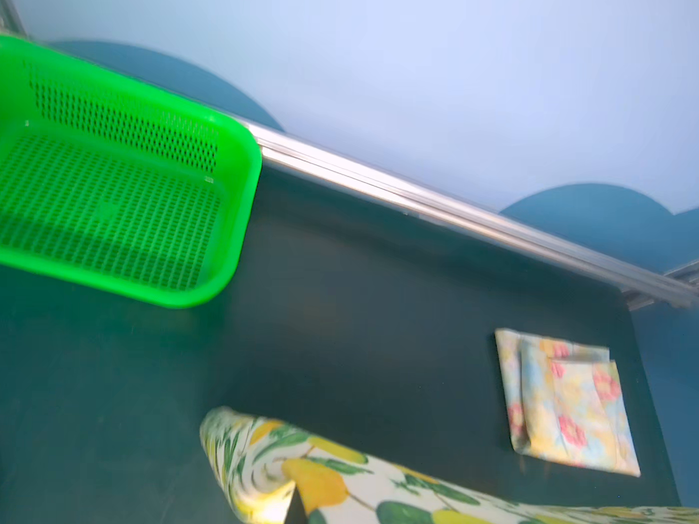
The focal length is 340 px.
In terms of distance from the camera, does the surface at (64, 290) exceed the surface at (117, 165)? Write 1 for yes and 0 for no.
0

Depth-wise, the surface at (190, 427) or the surface at (545, 208): which comes first?
The surface at (190, 427) is closer to the camera.

Tell me the distance between the surface at (190, 427) and the surface at (266, 136). No need to be exact.
It comes to 38 cm.

So how far away from us is the surface at (645, 489) in this picture? No need to be exact.
I'd estimate 59 cm.

